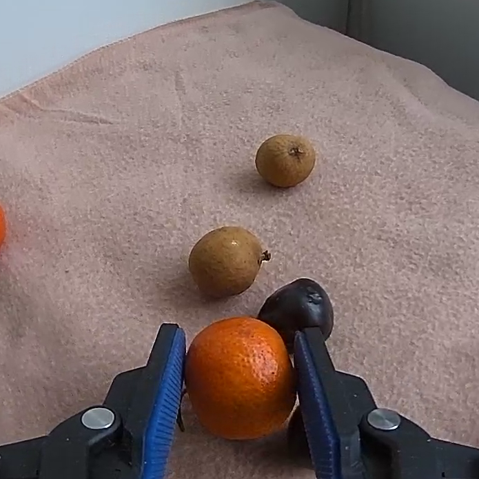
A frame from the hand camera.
Question: If you swept your eyes up from the bottom edge of the picture, which of the big orange at (x=241, y=385) or the brown kiwi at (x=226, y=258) would you come to first?
Answer: the big orange

Question: Which of the brown kiwi or the big orange at (x=241, y=385) sits with a smaller gap to the image's lower border?
Answer: the big orange

